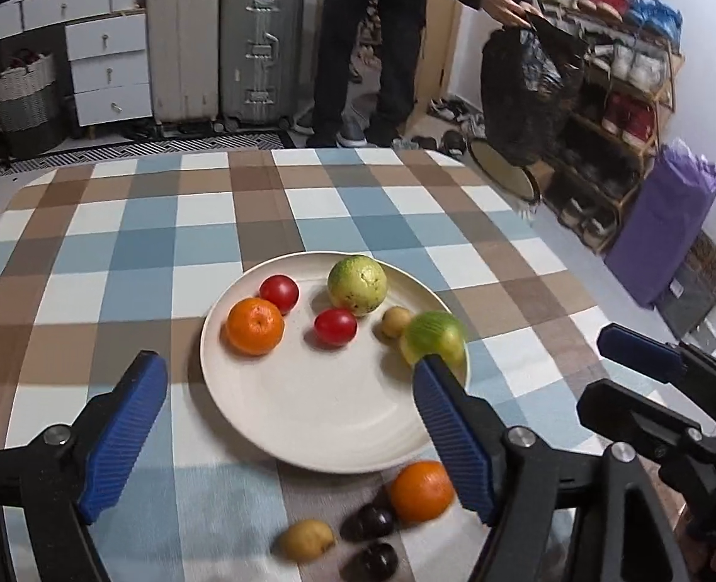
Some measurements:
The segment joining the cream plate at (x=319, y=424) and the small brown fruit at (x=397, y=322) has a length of 108 mm.
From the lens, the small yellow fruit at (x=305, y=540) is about 197 mm away.
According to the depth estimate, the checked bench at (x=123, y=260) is 361 mm from the camera.
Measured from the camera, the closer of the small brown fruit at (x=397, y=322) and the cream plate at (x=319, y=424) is the cream plate.
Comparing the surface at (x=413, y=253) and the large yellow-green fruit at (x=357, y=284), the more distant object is the surface at (x=413, y=253).
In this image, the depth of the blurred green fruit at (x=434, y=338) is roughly 297 mm.
